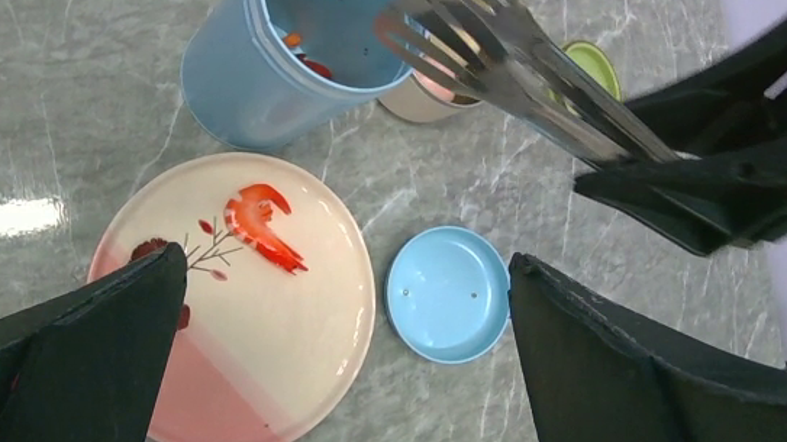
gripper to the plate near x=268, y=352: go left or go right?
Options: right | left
left
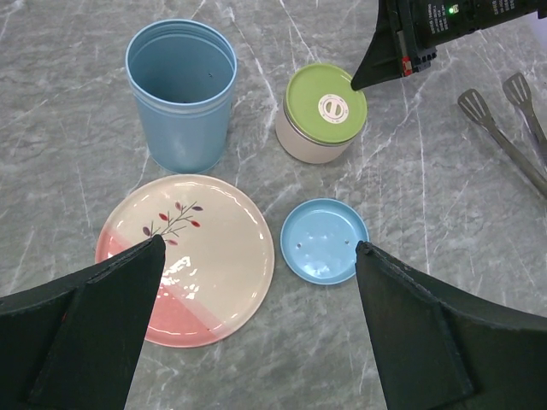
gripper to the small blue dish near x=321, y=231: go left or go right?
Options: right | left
right
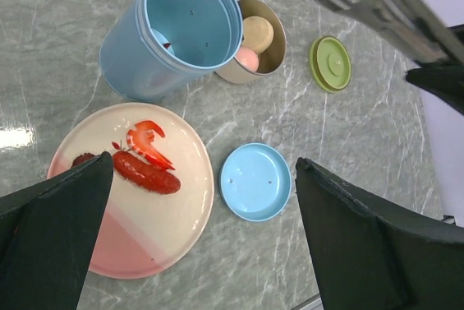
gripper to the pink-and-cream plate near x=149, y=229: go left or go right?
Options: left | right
left
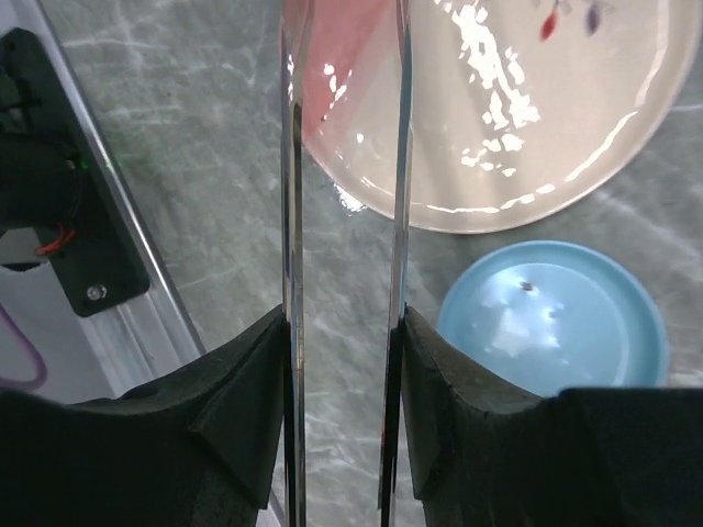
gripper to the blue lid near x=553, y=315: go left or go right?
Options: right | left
right
